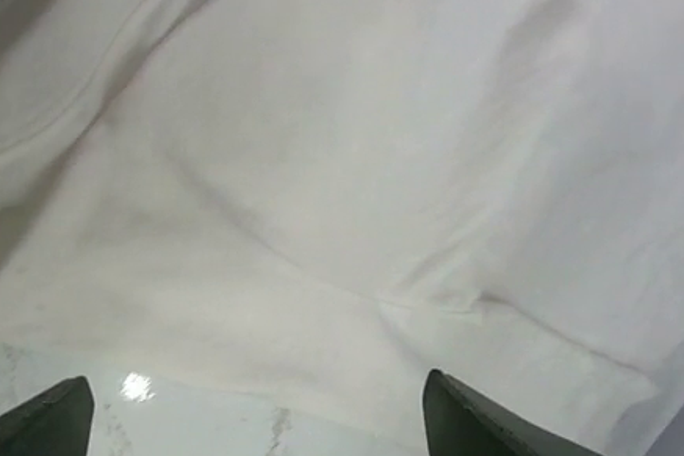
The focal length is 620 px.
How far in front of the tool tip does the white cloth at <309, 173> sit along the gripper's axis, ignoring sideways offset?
Approx. 14.1 centimetres.
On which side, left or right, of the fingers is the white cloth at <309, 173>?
Right.
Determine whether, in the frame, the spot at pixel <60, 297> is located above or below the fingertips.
Above.
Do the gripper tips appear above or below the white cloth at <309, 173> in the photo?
Below.
